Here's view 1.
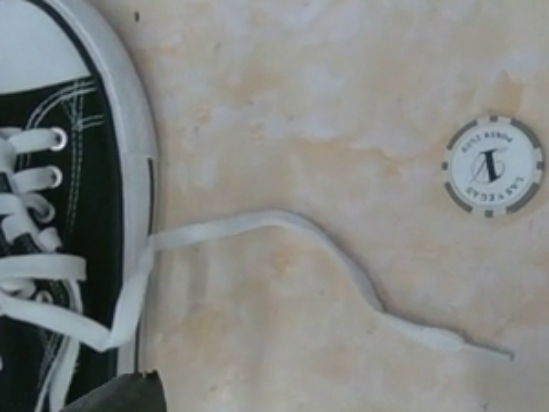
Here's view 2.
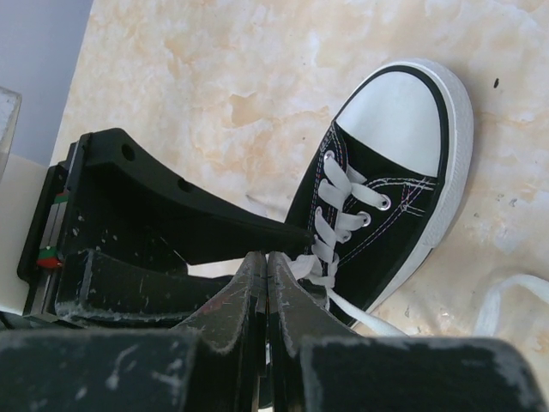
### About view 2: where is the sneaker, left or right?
Right

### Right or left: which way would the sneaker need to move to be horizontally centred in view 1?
Right

